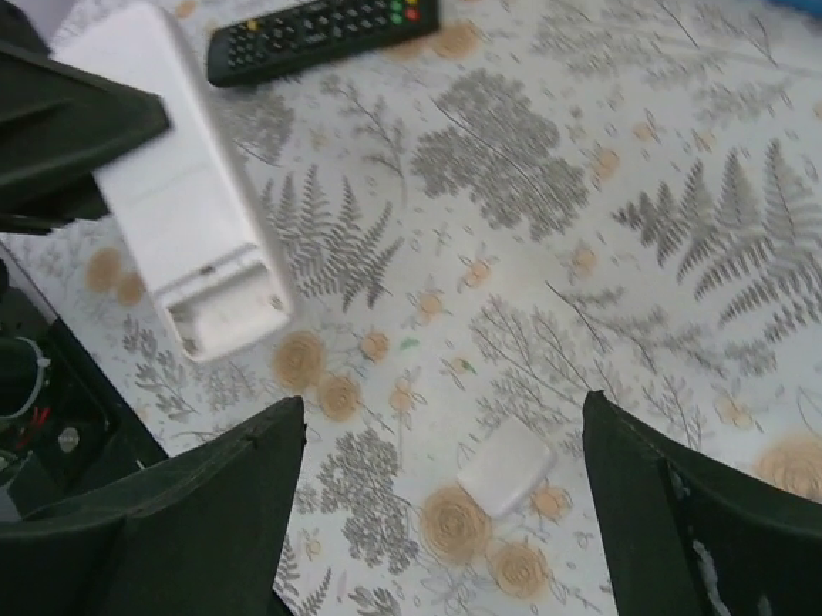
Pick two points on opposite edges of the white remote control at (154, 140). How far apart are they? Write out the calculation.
True size: about 12.8 cm
Edges: (101, 23), (248, 344)
Size in the image = sqrt((248 - 101)^2 + (344 - 23)^2) = 353 px
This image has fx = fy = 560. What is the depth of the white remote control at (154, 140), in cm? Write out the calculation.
Distance from the camera = focal length * true size / size in the image = 560 * 12.8 / 353 = 20.3 cm
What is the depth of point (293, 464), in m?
0.139
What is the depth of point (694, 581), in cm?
8.2
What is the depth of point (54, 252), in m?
0.480
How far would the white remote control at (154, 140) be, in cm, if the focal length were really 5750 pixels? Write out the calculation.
Distance from the camera = focal length * true size / size in the image = 5750 * 12.8 / 353 = 208.5 cm
